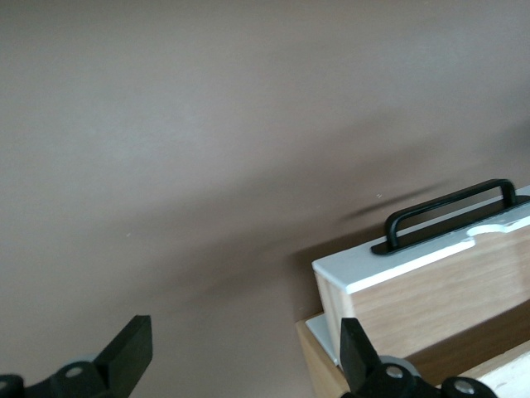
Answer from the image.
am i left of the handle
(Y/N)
Y
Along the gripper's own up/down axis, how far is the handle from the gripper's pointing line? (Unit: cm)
6.3 centimetres up
